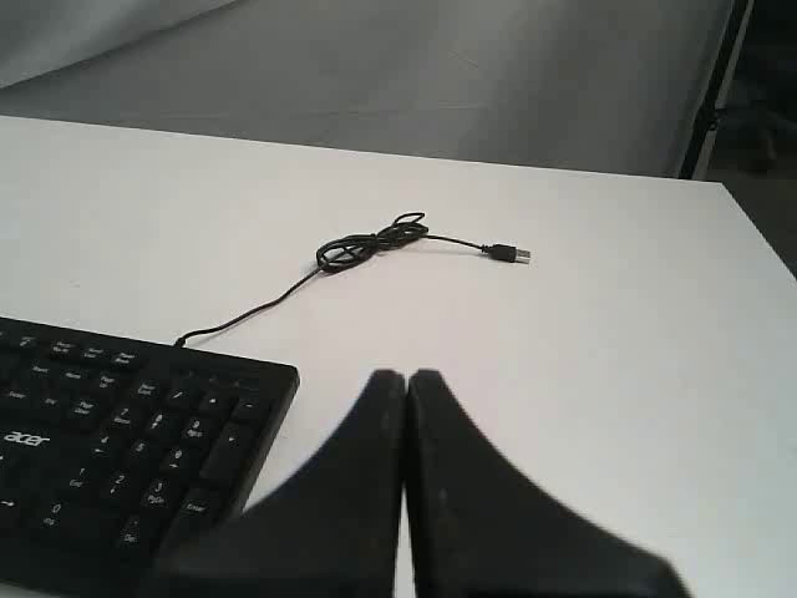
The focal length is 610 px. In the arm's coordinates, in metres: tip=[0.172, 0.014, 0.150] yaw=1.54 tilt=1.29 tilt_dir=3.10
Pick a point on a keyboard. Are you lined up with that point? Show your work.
Keyboard: at (112, 424)
Spot straight below the gripper: below the picture
Offset right in the picture ~ -0.132 m
Offset up in the picture ~ 0.124 m
Picture right, in the arm's axes = (cos(yaw), sin(yaw)) = (cos(1.54), sin(1.54)) = (0.031, 1.000)
Picture up, in the arm's axes = (-sin(yaw), cos(yaw)) = (-1.000, 0.031)
Move = offset right * picture right + offset up * picture up = -0.132 * (0.031, 1.000) + 0.124 * (-1.000, 0.031) = (-0.128, -0.128) m
New position = tip + move = (0.172, 0.014) + (-0.128, -0.128) = (0.044, -0.114) m
Distance to move = sqrt((-0.128)**2 + (-0.128)**2) = 0.181 m
Lined up (within 0.02 m)? 0.181 >= 0.02, so no
